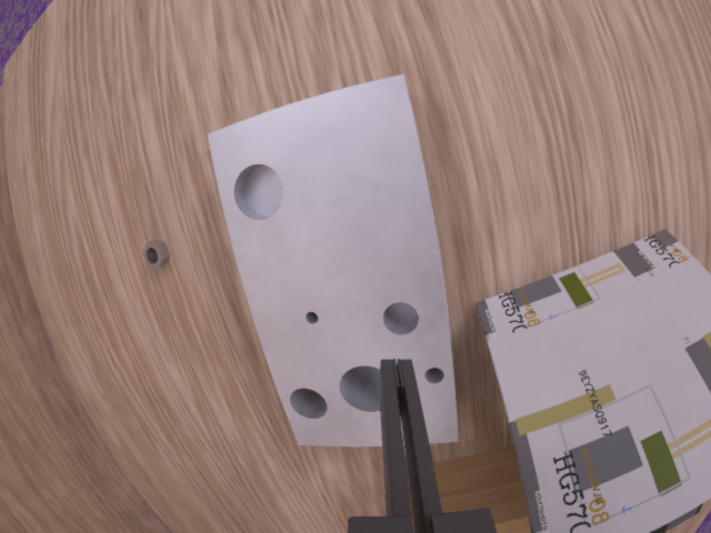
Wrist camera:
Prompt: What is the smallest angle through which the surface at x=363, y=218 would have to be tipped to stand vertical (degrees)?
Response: 90

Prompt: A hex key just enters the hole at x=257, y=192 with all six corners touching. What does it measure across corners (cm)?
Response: 3

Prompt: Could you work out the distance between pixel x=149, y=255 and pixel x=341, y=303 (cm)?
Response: 16

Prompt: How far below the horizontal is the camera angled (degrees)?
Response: 71

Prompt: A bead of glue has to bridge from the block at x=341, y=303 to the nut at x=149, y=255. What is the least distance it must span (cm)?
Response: 8

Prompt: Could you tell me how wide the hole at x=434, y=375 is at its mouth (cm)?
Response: 1

